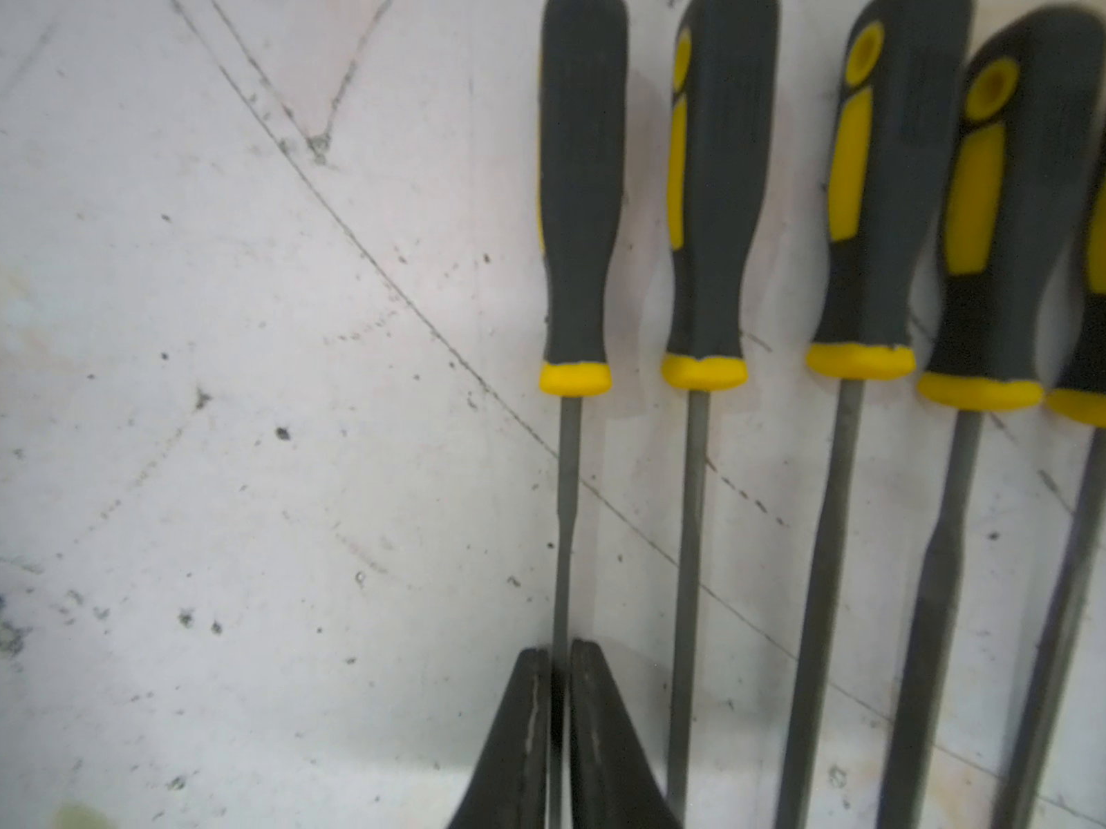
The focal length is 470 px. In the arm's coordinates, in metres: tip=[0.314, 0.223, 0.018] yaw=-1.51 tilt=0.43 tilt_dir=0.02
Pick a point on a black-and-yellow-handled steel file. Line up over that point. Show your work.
Black-and-yellow-handled steel file: at (1037, 70)
Spot straight below the gripper: (556, 665)
Gap right in the picture ≈ 0.076 m
Gap up in the picture ≈ 0.103 m
Picture right, in the arm's axes = (cos(yaw), sin(yaw)) = (cos(-1.51), sin(-1.51)) = (0.061, -0.998)
Picture up, in the arm's axes = (-sin(yaw), cos(yaw)) = (0.998, 0.061)
Move = gap right * picture right + gap up * picture up = 0.076 * (0.061, -0.998) + 0.103 * (0.998, 0.061) = (0.107, -0.070) m
Target = tip + move = (0.314, 0.223) + (0.107, -0.070) = (0.421, 0.153) m
Length of the move = sqrt(0.107^2 + (-0.070)^2) = 0.128 m
Lined up before moving (within 0.02 m)? 0.128 >= 0.02, so no
